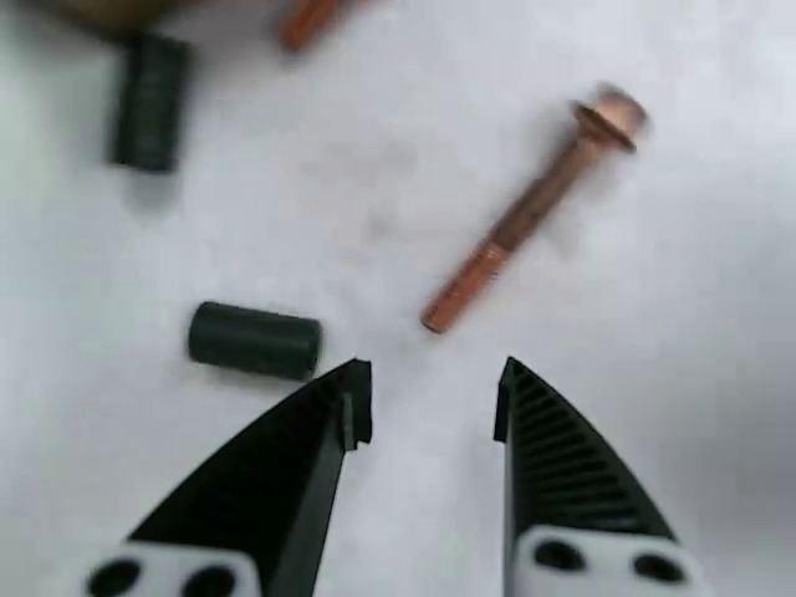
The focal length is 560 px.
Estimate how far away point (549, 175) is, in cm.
15.1
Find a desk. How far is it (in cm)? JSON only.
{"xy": [697, 311], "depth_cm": 15.3}
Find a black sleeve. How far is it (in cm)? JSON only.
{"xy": [255, 340], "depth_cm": 15.6}
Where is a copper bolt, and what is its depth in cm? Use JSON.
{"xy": [532, 209], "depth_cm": 15.1}
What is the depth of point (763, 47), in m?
0.144
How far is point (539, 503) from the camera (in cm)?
8.7
